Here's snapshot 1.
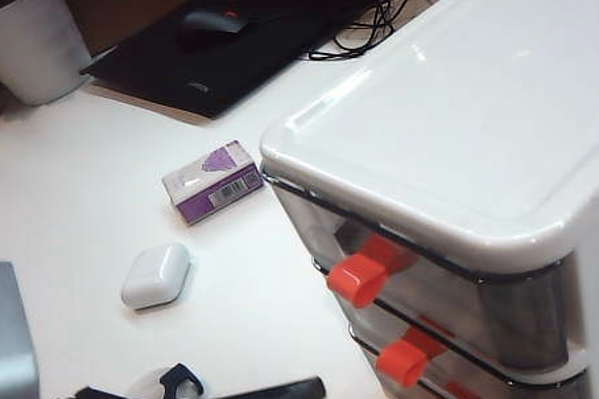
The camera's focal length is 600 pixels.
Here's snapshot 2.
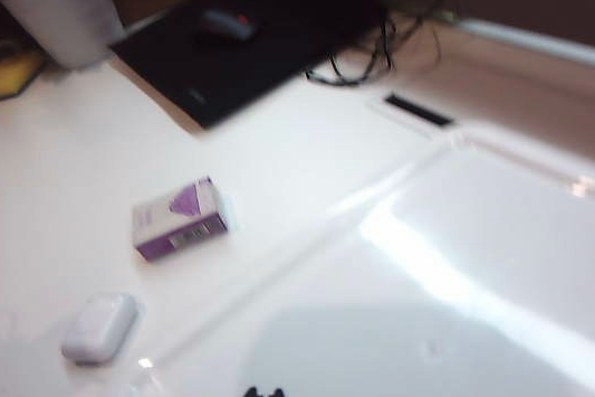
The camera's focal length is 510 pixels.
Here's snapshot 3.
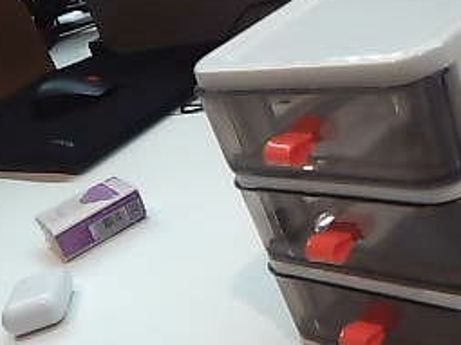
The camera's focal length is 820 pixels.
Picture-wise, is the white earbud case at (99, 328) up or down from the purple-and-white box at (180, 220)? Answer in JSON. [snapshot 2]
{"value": "down"}
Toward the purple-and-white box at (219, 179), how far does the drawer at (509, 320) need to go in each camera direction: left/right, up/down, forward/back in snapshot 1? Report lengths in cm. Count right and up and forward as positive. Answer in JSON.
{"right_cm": -16.4, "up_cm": 9.2, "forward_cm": 33.4}
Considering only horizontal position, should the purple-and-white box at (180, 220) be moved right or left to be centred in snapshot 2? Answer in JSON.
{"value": "right"}
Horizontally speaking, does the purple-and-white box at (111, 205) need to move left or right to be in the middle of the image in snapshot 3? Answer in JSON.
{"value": "right"}
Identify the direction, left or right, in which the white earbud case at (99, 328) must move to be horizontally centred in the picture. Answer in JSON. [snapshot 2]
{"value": "right"}
